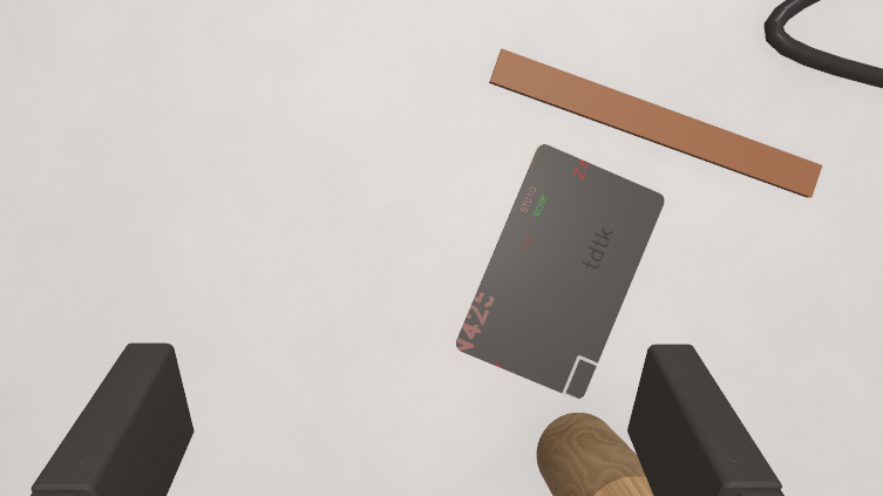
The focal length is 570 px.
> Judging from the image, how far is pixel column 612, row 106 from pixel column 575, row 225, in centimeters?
4.8
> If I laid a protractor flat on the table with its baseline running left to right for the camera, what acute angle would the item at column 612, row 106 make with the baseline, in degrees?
19
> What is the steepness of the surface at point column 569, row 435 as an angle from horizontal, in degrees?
90
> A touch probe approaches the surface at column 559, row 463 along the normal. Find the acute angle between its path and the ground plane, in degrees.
0
